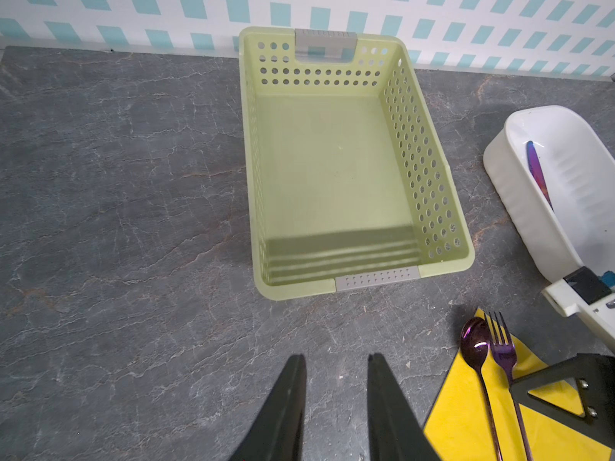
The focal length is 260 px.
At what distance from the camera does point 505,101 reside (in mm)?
429

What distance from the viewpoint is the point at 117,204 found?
0.314 metres

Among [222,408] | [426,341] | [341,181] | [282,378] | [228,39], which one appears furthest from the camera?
[228,39]

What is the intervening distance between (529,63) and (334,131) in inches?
19.30

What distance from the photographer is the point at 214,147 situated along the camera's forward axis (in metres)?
0.347

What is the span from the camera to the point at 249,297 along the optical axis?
0.955 feet

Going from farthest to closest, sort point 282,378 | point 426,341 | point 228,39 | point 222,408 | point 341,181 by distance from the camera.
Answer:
point 228,39 > point 341,181 > point 426,341 > point 222,408 > point 282,378

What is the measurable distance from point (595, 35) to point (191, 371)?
85.3cm

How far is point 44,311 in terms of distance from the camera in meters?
0.277

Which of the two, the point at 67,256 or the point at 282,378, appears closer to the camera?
the point at 282,378

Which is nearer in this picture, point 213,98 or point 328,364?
point 328,364

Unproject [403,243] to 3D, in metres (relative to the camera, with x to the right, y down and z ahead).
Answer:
(0.126, 0.015, 0.321)

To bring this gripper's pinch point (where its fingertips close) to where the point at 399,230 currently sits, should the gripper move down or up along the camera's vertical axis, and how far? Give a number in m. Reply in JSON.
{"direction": "up", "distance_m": 0.048}

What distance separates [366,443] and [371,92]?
0.420 metres

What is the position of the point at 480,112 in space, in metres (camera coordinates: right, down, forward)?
(0.303, -0.193, 0.413)

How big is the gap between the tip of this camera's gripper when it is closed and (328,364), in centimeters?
19.9

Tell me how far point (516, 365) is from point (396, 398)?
32.8cm

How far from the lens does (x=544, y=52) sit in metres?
0.467

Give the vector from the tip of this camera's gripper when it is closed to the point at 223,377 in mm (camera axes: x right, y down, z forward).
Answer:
(-90, 85, 172)

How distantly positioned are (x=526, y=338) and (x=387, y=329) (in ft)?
0.597

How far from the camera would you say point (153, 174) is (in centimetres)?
32.8

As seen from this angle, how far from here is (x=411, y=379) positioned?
0.275m

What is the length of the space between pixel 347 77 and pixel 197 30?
23.8 cm

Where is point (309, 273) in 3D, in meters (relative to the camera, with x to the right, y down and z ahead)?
(0.004, 0.046, 0.301)

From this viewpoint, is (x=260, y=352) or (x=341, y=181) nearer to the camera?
(x=260, y=352)

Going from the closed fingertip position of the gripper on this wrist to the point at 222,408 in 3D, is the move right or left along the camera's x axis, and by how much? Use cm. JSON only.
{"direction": "left", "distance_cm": 8.8}

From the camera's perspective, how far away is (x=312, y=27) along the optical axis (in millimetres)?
405
